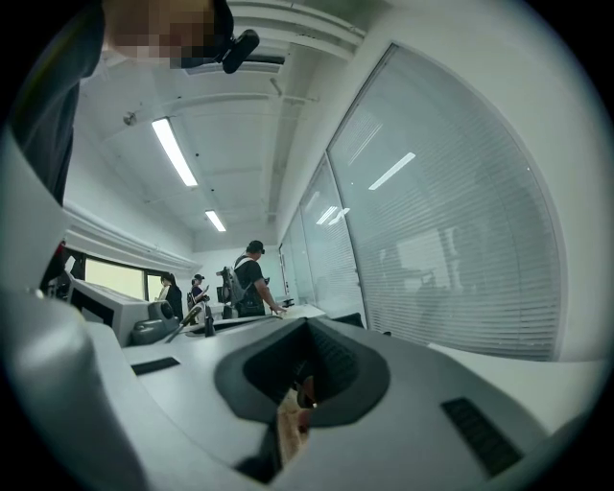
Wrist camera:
Compare the depth of the spot at pixel <430, 315> and the spot at pixel <307, 222>. Which is farther? Answer: The spot at pixel <307, 222> is deeper.
What's the camera depth reading for the spot at pixel <417, 258> in metres? Answer: I'd estimate 0.61 metres.
How far from the camera would you say the spot at pixel <286, 224> is in metres? Answer: Approximately 3.17 metres.
How far does the spot at pixel <370, 177> lie from the point of view of this shot in metres? Answer: Around 0.83 metres.
What's the 3D distance the spot at pixel <430, 315> to the spot at pixel <370, 177> in metres? Answer: About 0.85 metres apart.
Let me know the depth of the spot at pixel <326, 250>. Give it in metres. Answer: I'd estimate 1.53 metres.
How far do you reckon the spot at pixel <307, 222> is from the spot at pixel <417, 258> in metres? Answer: Just about 1.55 metres.
Looking at this photo, what's the depth of the spot at pixel <195, 249> in metres? Answer: The depth is 3.97 metres.
